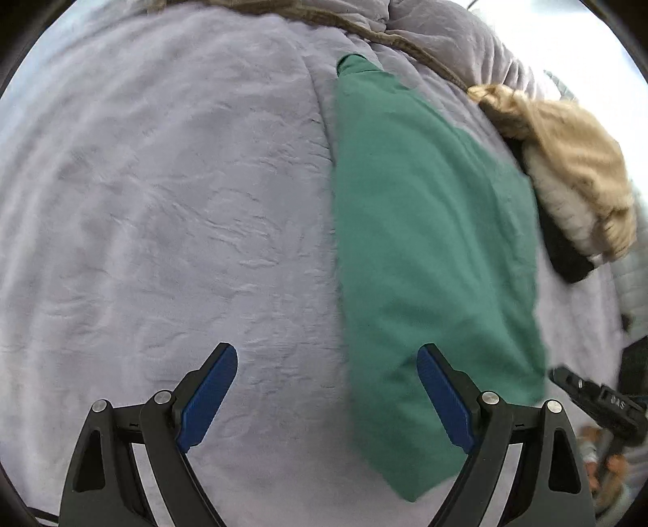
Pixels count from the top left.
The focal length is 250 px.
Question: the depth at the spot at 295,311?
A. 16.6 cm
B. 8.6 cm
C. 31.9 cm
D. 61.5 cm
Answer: A

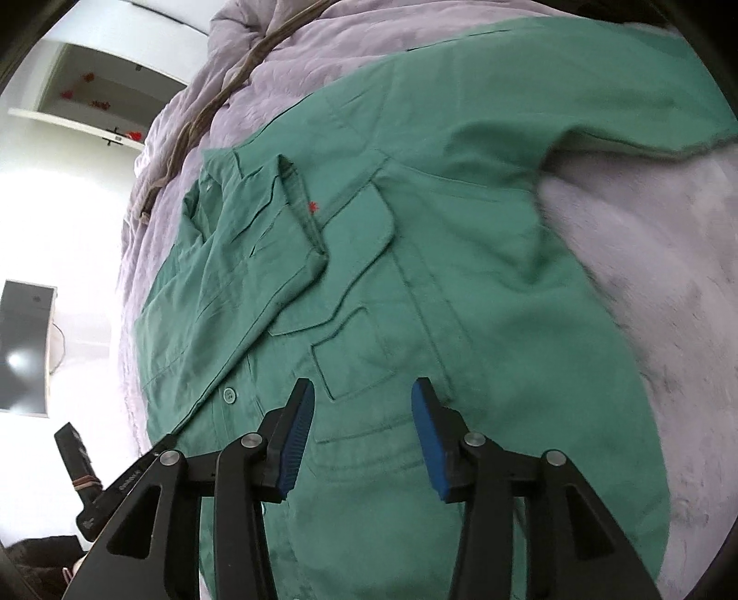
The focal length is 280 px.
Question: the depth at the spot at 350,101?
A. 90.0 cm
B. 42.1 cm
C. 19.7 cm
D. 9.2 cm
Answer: C

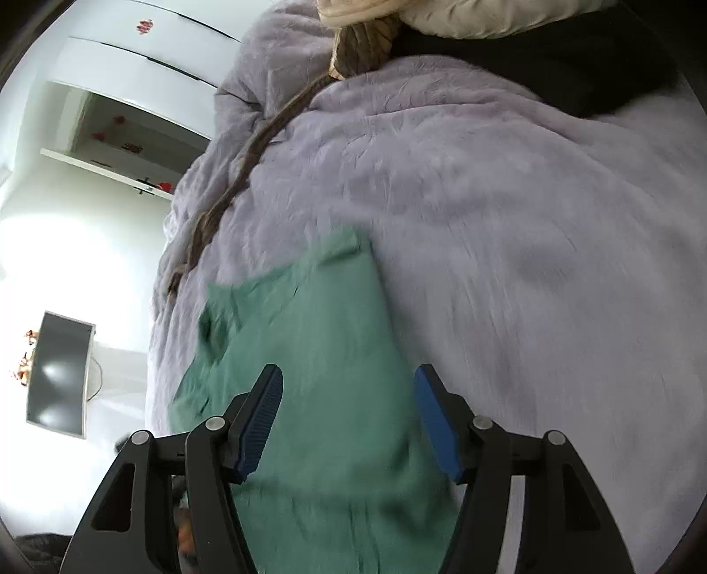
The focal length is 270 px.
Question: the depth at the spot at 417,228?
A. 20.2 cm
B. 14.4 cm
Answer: A

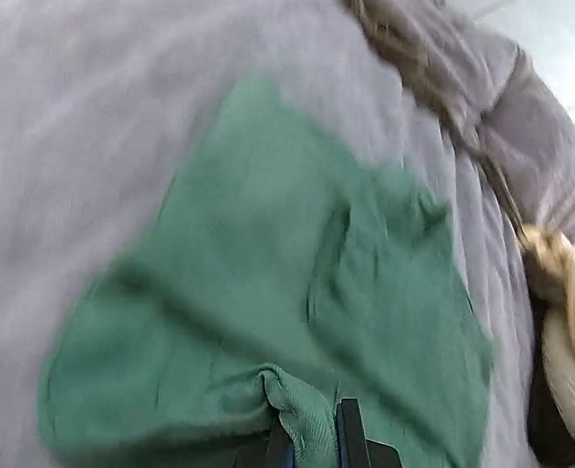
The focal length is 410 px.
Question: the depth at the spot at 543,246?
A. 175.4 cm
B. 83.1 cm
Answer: B

